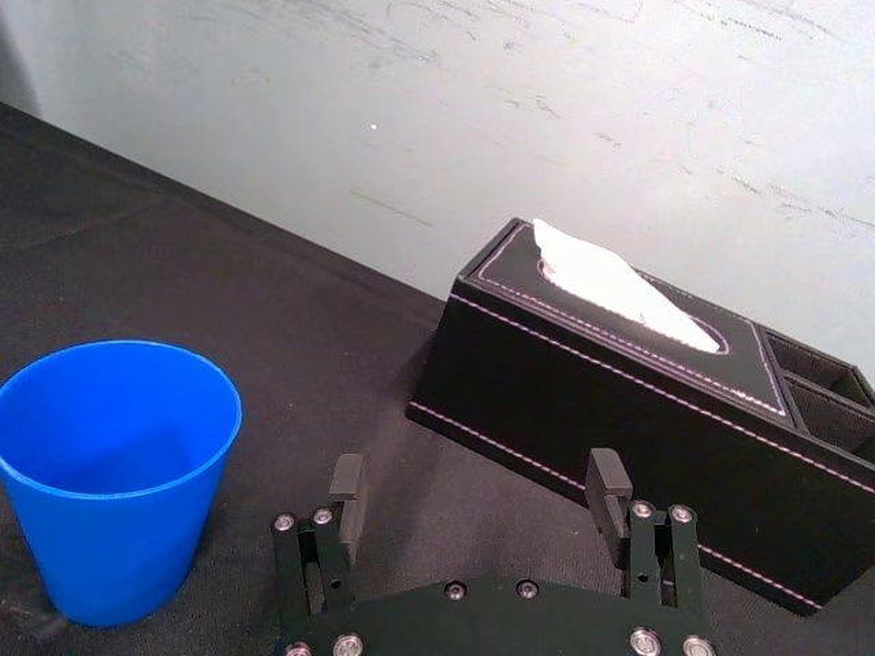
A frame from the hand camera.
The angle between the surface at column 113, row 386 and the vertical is 6 degrees.
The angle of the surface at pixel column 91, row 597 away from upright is 7 degrees.
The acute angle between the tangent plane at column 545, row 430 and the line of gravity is 1 degree.
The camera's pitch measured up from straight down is 59 degrees.
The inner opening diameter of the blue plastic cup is 6.1 centimeters.
